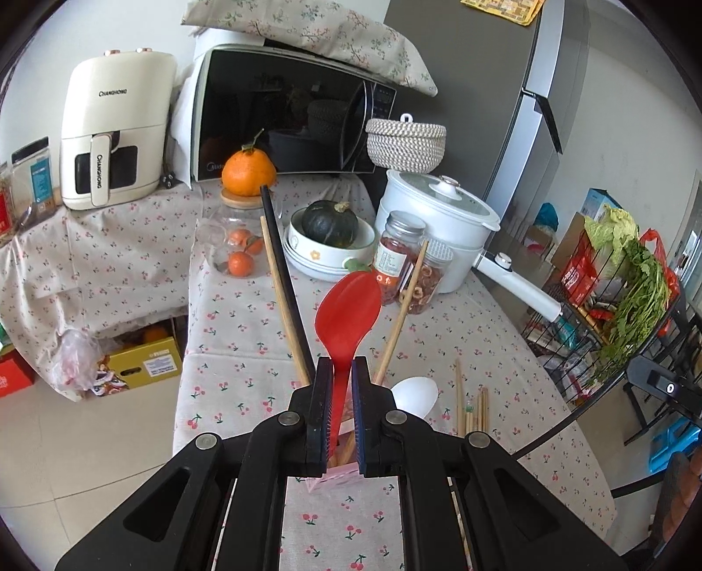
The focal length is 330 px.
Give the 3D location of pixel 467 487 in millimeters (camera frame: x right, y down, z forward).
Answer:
(31, 47, 49)

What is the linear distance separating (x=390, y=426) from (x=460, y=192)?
22.53 inches

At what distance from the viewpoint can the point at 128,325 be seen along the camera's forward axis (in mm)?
430

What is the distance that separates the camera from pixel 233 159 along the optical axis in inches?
12.87

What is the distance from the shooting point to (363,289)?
0.407ft

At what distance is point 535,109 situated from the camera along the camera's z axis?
412 mm

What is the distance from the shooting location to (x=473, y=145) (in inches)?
23.01

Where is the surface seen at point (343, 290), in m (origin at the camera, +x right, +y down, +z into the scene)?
(0.000, -0.003, 0.122)

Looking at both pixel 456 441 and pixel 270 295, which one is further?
pixel 270 295

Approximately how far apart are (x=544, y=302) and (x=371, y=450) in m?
0.510

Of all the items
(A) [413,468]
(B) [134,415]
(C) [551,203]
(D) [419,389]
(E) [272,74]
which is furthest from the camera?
(C) [551,203]

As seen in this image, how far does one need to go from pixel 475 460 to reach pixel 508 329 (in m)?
0.532

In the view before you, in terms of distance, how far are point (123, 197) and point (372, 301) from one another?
502 millimetres

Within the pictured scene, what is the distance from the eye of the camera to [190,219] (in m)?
0.464

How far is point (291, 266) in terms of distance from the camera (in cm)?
46.7

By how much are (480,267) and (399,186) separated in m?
0.218

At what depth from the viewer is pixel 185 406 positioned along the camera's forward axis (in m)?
0.239

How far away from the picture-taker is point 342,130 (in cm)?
52.9

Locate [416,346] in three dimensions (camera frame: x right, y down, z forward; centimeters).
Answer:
(11.2, 7.5, 39.5)

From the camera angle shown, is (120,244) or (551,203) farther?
(551,203)

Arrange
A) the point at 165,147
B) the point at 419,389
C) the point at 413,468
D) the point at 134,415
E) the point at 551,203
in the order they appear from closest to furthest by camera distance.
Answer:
the point at 413,468 < the point at 419,389 < the point at 165,147 < the point at 134,415 < the point at 551,203

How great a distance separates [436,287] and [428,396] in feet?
0.915
